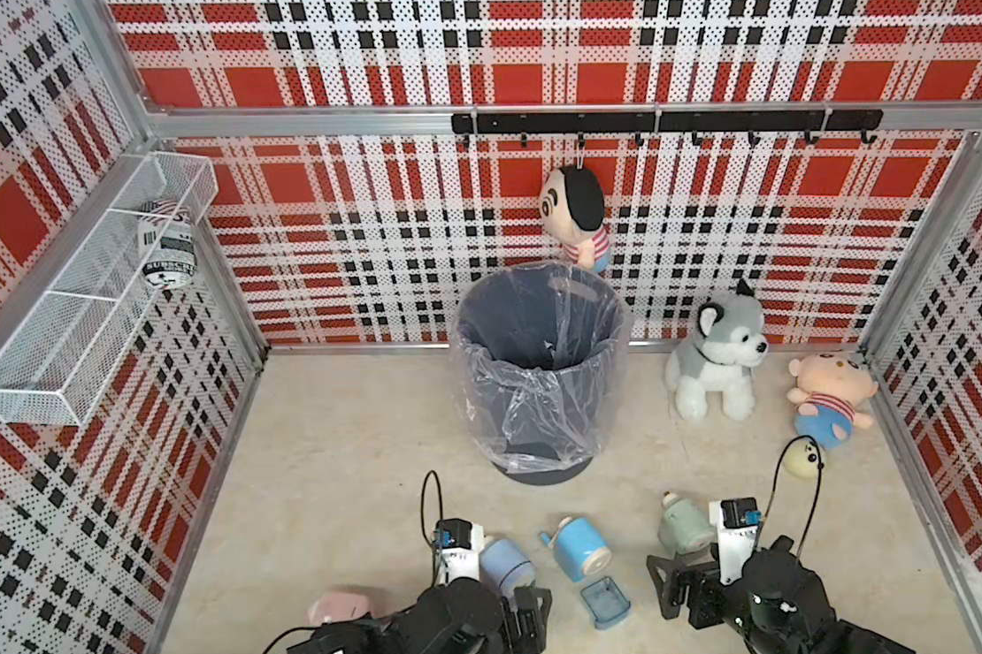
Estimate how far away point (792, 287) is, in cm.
119.3
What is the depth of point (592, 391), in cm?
85.3
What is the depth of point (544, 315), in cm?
98.6
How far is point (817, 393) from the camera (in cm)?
108.3
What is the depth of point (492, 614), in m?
0.55
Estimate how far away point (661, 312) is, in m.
1.26
